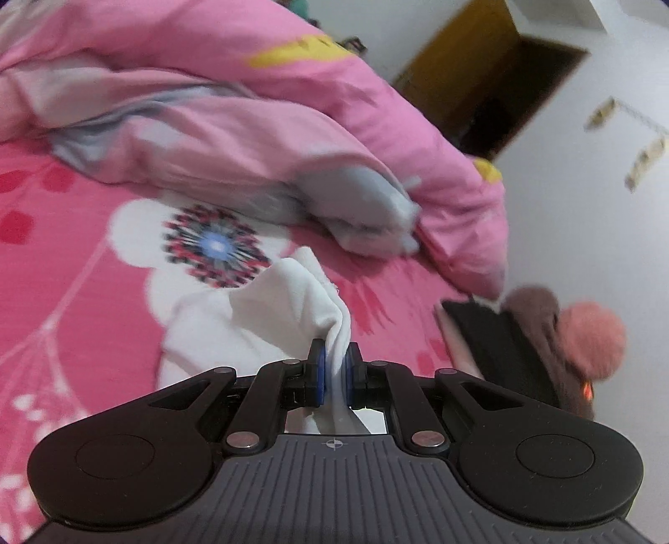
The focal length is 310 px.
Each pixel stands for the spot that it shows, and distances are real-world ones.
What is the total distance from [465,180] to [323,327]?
0.551 meters

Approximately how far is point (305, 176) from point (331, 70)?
16.0cm

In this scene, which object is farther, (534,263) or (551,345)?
(534,263)

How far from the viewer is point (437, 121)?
2.240 m

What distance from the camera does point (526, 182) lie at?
4.847 ft

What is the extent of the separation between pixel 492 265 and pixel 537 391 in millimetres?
309

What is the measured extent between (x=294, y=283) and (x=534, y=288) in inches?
27.08

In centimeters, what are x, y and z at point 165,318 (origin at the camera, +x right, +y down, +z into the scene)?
(-15.0, 3.8, 24.5)

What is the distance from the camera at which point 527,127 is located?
1.552 m

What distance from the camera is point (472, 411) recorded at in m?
0.067

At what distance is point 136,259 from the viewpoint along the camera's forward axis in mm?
262

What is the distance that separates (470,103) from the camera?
2.199 m

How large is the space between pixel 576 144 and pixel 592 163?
17.2cm

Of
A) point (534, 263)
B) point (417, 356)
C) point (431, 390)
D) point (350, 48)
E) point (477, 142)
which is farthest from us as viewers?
point (477, 142)

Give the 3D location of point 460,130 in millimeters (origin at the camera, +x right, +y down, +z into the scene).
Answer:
(1099, -1274, 2410)

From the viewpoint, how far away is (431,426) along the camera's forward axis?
0.064m

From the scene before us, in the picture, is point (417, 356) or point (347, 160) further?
point (417, 356)

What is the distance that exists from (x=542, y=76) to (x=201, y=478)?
103.56 inches

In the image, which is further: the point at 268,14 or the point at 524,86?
the point at 524,86

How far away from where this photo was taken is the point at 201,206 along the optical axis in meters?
0.362

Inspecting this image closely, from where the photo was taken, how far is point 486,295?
2.323ft

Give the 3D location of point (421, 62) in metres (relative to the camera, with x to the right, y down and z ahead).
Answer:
(0.574, -1.415, 1.690)

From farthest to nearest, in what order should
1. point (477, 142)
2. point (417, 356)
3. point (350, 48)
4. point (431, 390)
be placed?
point (477, 142), point (350, 48), point (417, 356), point (431, 390)
